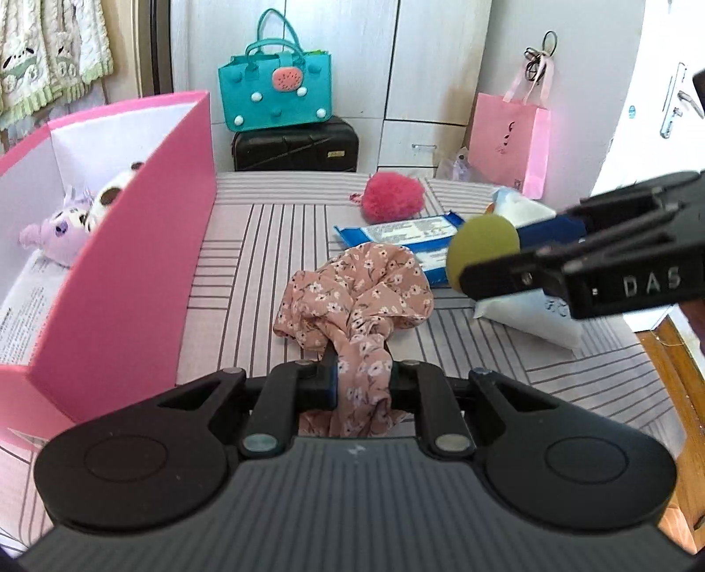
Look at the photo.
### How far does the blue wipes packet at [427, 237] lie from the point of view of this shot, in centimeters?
28.1 cm

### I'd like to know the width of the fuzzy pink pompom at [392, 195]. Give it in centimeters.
5.9 cm

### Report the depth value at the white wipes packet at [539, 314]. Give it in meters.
0.211 m

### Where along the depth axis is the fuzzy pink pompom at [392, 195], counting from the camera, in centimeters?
29.3 cm

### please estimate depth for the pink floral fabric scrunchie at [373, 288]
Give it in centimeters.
16.6 cm

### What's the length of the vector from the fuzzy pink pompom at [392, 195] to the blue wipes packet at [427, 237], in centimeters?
5.0 cm

